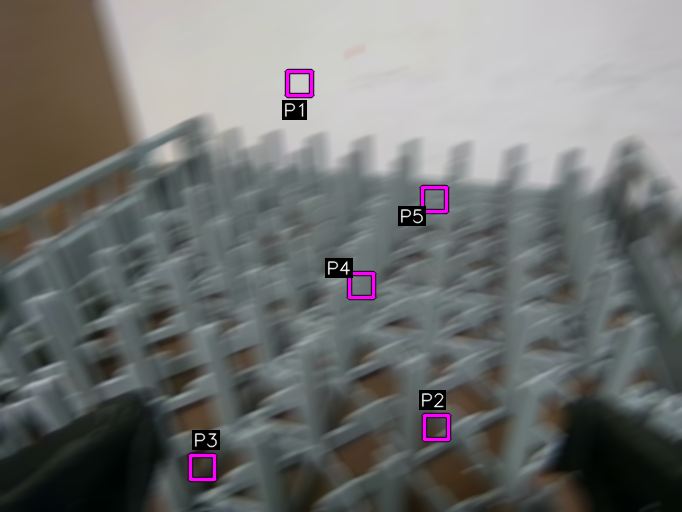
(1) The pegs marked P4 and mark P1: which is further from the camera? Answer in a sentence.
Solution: Mark P1 sits farther back.
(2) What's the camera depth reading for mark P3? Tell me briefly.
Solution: About 26.2cm.
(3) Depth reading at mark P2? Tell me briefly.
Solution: Looks like 27.6cm.
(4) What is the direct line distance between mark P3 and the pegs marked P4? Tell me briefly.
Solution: About 15.0cm apart.
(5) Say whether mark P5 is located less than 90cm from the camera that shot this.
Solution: Yes.
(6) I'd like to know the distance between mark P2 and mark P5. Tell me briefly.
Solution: Looks like 31.4cm.
